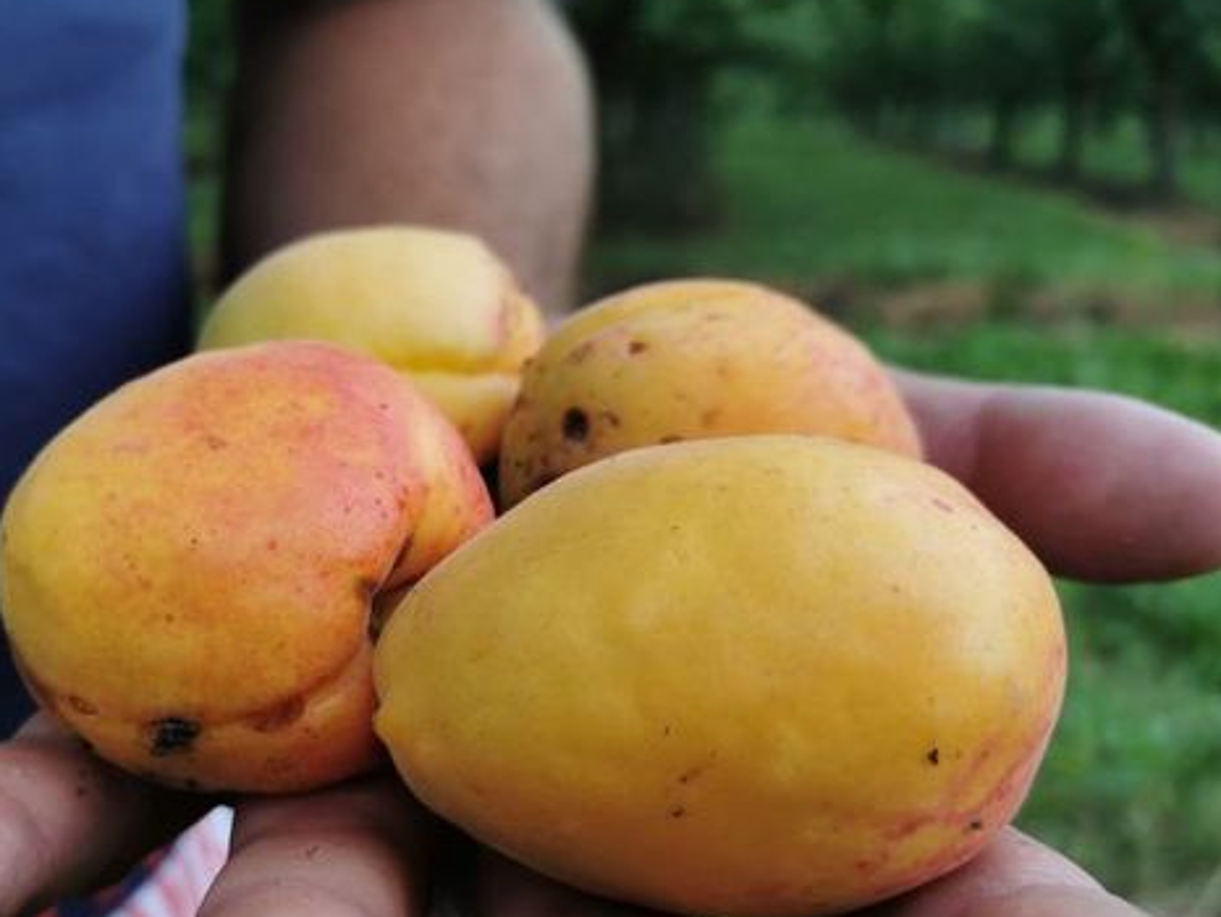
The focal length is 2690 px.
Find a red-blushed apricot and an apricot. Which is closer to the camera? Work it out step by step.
Red-blushed apricot: at (231, 561), depth ≈ 25.3 cm
Apricot: at (732, 677), depth ≈ 22.9 cm
Comparison: 22.9 < 25.3
Closer to the camera: apricot
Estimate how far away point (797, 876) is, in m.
0.233
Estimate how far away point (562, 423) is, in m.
0.279
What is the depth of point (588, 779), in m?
0.234
